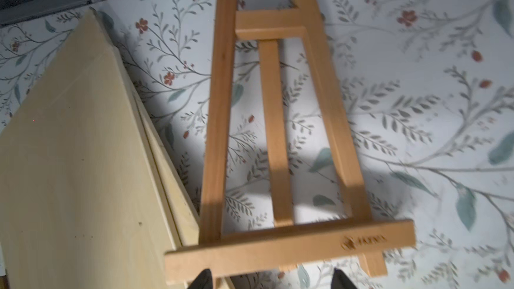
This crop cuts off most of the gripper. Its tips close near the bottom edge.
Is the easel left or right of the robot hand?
Right
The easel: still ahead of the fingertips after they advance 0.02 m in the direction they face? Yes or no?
Yes
